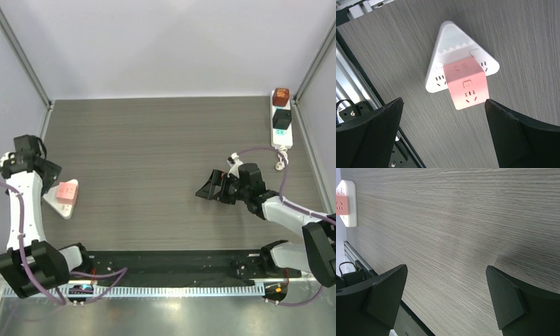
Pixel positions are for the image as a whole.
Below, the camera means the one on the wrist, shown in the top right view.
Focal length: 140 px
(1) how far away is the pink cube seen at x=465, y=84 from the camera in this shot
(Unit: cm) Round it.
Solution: Roughly 20 cm.
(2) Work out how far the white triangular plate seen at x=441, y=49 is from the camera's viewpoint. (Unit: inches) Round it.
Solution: The camera is 9 in from the white triangular plate seen at x=441, y=49.
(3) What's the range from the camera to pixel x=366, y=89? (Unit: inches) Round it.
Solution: Looks like 12 in.
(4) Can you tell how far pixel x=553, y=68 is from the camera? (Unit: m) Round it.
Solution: Depth: 0.31 m.
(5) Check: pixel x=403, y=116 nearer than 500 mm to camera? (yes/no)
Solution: yes
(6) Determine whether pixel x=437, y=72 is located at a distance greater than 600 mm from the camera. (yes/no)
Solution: no
